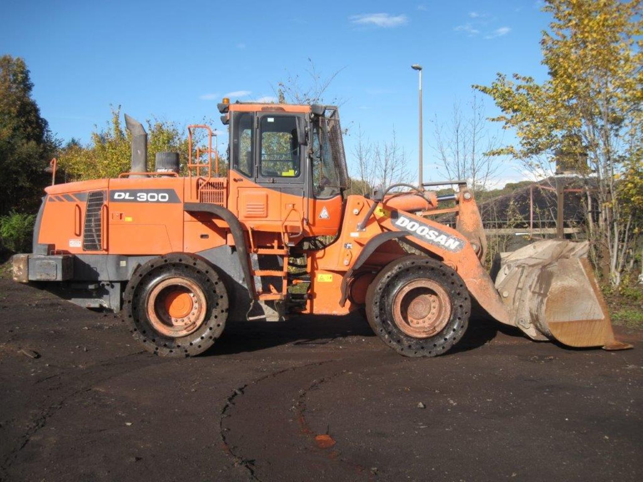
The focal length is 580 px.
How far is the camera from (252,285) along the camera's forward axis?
716 cm

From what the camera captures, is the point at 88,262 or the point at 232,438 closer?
the point at 232,438

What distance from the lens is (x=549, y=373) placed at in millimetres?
6375

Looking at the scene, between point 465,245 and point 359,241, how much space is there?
4.48 ft

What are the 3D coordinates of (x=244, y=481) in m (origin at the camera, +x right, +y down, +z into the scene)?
(-0.51, 1.59, 3.84)

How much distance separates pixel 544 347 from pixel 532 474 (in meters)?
3.88

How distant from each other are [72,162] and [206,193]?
17.8m

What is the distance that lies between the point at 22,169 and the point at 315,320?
15649 mm

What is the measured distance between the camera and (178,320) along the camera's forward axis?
23.4ft

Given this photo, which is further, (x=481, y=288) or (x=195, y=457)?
(x=481, y=288)

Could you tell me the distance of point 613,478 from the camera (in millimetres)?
3906

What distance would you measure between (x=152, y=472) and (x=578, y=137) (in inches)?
399

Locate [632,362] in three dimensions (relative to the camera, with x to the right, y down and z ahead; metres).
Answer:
(3.65, 1.43, 6.83)

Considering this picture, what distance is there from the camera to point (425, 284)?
23.5ft

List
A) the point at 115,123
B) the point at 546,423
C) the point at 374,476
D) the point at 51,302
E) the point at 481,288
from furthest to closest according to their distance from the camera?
the point at 115,123
the point at 51,302
the point at 481,288
the point at 546,423
the point at 374,476

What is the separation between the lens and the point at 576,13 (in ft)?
35.1

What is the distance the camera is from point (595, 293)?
7.09 m

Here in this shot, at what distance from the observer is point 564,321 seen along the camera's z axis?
7.07 meters

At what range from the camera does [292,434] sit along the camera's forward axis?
466 centimetres

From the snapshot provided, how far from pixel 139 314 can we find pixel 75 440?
2.63m

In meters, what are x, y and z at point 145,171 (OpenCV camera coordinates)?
(-2.44, -0.96, 8.06)

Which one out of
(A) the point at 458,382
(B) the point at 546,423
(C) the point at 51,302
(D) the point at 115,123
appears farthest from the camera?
(D) the point at 115,123

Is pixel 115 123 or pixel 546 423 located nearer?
pixel 546 423
